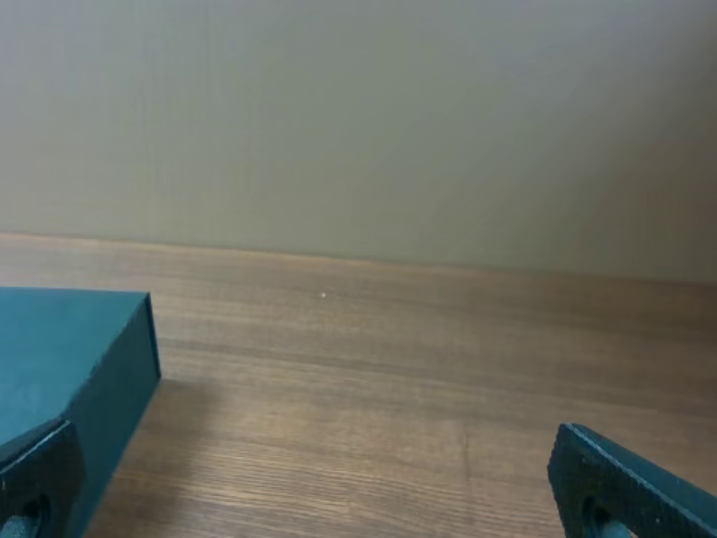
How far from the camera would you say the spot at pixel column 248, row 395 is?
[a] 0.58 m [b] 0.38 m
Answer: b
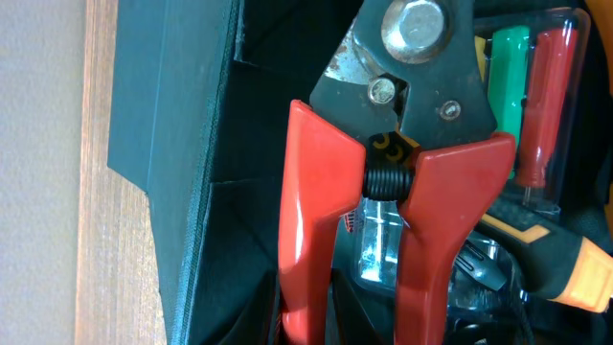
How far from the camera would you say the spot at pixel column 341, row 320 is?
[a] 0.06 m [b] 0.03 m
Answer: a
